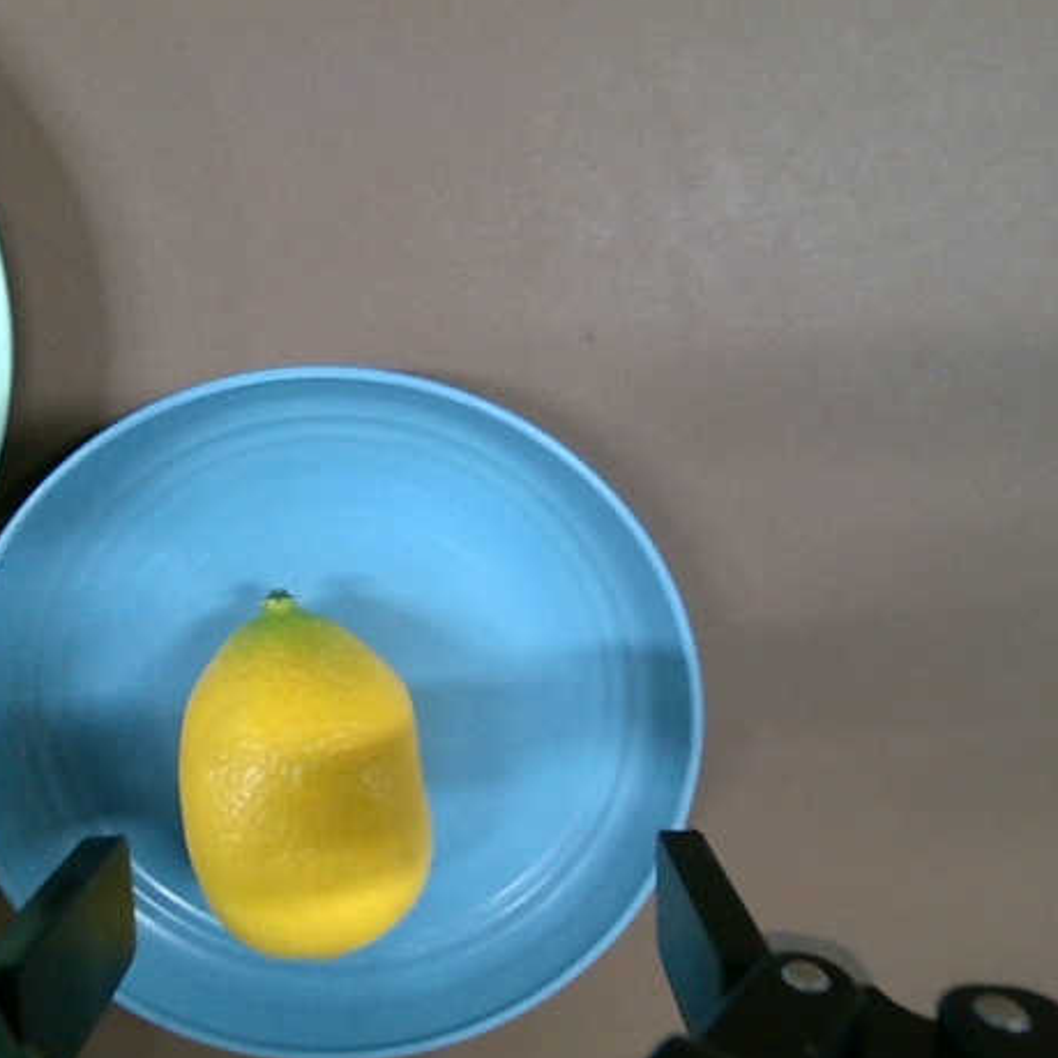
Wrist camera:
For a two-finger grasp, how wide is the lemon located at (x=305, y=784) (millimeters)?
56 millimeters

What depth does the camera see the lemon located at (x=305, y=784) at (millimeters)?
196 millimeters

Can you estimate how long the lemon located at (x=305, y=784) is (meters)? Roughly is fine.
0.09 meters

